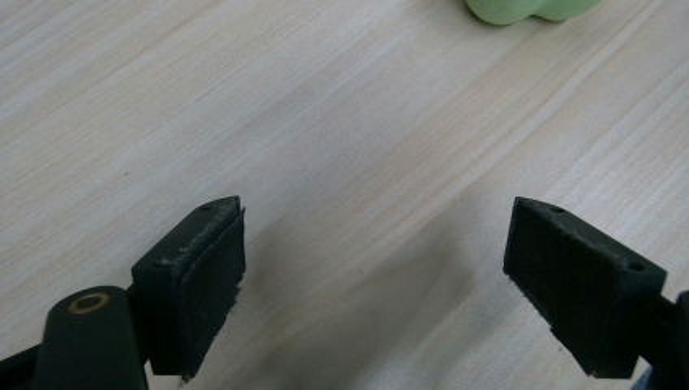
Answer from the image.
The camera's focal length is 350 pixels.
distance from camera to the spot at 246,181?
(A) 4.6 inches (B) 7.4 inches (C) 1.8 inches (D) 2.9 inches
(A)
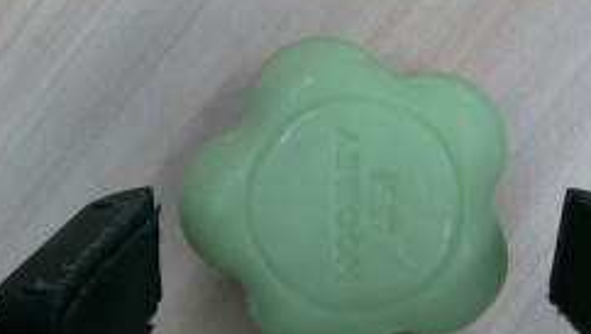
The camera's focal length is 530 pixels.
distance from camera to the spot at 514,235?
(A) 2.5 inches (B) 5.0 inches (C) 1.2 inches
(B)
